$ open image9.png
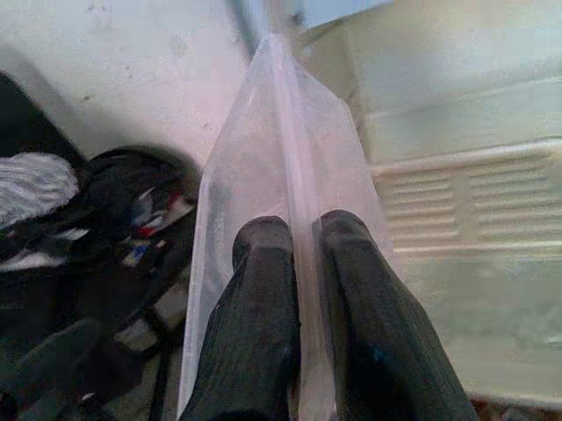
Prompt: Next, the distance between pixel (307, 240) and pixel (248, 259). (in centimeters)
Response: 2.1

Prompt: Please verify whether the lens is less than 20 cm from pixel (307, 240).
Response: Yes.

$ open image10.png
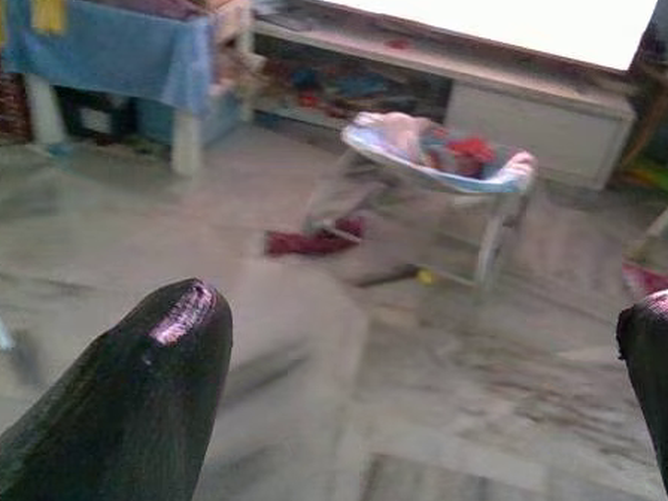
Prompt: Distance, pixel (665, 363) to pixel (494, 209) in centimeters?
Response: 125.4

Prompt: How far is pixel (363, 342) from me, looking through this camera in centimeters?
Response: 126.4

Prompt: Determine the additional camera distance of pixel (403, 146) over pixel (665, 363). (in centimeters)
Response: 148.4

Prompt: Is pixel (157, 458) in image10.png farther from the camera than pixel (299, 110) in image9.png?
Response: No.

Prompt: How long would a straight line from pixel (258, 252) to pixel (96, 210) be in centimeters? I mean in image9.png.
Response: 81.7

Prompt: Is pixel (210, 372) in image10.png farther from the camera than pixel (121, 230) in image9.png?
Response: No.

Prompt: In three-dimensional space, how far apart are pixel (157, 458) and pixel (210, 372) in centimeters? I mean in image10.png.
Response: 2.0

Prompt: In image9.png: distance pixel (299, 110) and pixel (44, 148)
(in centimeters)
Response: 97.6

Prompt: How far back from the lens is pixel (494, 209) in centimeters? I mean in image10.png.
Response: 129.5

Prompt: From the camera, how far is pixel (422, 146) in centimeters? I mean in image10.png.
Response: 167.1

